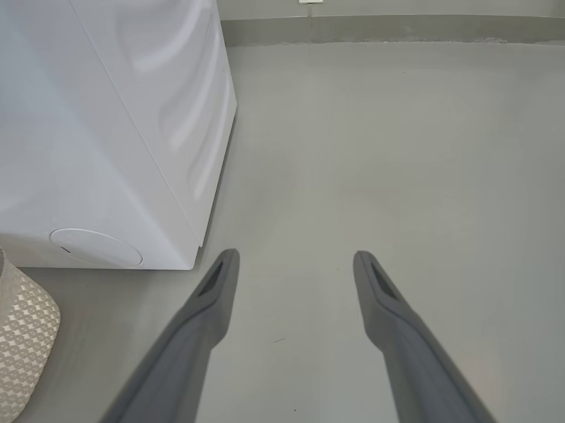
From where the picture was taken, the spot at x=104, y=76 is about 8.5 inches away.
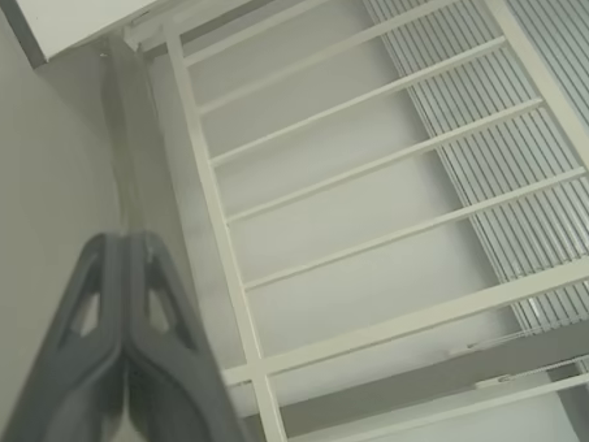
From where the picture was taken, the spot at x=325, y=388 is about 50.9 inches away.
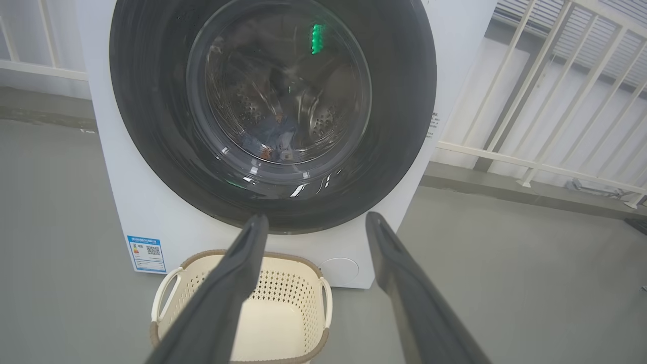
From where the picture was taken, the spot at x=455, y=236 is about 38.8 inches away.
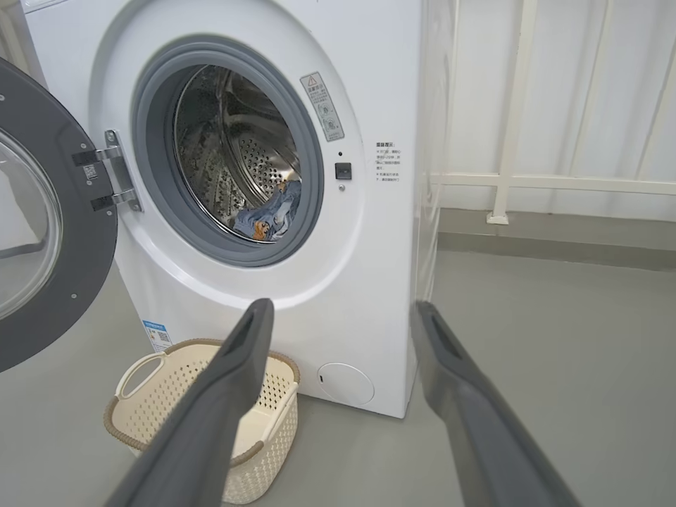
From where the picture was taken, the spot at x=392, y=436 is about 23.5 inches away.
